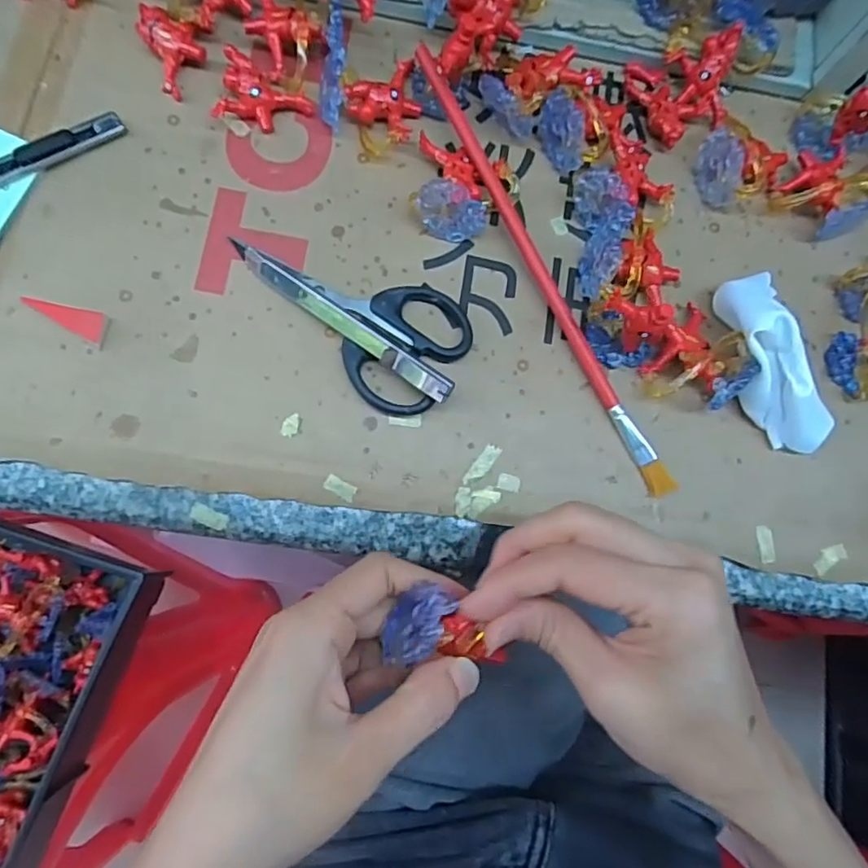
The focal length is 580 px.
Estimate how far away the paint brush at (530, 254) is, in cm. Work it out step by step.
Edges: (421, 46), (664, 494)
Actual span across the view ≈ 26.3 cm
Span in the image = √((664 − 421)² + (494 − 46)²) = 510 px
Depth = focal length × actual span ÷ span in the image = 580 × 26.3 ÷ 510 = 29.9 cm
